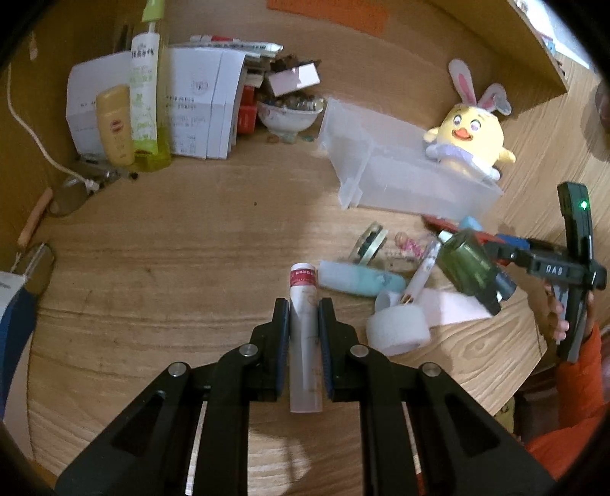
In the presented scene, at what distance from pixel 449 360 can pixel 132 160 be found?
0.372 metres

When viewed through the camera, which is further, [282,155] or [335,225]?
[282,155]

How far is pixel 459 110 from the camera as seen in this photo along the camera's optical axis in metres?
0.348

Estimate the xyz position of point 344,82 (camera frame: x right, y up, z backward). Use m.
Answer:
(0.073, 0.302, -0.348)

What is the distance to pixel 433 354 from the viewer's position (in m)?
0.149

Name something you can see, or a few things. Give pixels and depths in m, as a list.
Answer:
- pink tube (304, 336): 0.105 m
- white pen (421, 273): 0.167 m
- wooden table (171, 267): 0.152 m

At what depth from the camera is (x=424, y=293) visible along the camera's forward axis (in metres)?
0.169

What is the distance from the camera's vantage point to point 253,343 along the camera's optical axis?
8.5 cm

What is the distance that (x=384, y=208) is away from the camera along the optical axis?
0.257 meters

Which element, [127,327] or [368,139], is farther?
[368,139]

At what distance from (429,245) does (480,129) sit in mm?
321

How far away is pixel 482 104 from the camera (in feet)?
1.069

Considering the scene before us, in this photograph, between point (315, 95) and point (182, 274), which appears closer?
point (182, 274)

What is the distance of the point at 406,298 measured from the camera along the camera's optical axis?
0.142 metres

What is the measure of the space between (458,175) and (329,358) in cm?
25.4

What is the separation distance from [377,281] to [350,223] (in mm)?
78

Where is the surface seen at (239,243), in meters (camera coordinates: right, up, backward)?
(-0.051, 0.003, -0.182)

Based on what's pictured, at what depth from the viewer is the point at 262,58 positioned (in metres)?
0.196
